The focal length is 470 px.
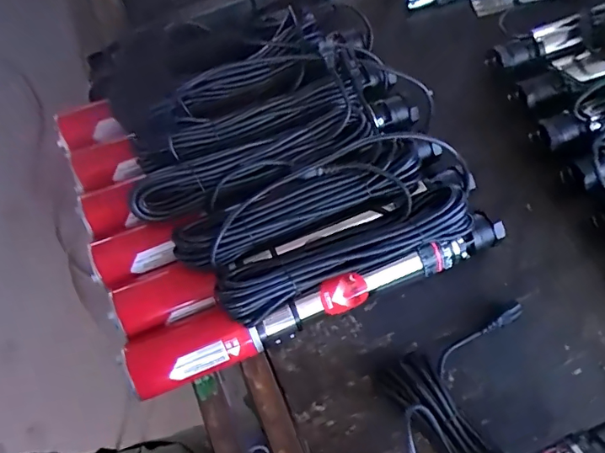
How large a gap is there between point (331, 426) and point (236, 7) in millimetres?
753

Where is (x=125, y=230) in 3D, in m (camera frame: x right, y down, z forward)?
(-0.244, 0.005, 0.643)

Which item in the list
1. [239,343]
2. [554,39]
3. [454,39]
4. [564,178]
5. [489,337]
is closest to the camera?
[239,343]

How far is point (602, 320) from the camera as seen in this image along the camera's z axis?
0.634 meters

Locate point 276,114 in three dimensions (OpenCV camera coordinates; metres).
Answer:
(-0.037, -0.162, 0.673)

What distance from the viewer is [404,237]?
60.1 cm

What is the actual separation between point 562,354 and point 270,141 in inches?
19.17

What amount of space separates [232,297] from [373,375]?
0.222 m

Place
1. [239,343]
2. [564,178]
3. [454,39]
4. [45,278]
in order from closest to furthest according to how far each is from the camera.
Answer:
[239,343] < [564,178] < [454,39] < [45,278]

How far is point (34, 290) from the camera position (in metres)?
1.663

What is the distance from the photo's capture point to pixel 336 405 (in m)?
0.608

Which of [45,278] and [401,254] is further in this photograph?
[45,278]

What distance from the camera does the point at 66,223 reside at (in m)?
1.538

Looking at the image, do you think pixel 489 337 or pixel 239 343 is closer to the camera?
pixel 239 343

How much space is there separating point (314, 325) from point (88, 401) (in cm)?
142.1

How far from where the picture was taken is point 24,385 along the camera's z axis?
1.733 metres

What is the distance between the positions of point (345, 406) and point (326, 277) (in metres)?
0.175

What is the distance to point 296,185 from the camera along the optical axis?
62.0cm

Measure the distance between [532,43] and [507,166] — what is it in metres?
0.223

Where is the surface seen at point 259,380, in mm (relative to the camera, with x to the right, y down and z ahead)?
(-56, 203, 620)

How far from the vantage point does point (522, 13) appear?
32.82 inches

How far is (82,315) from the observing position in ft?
5.343

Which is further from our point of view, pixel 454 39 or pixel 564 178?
pixel 454 39
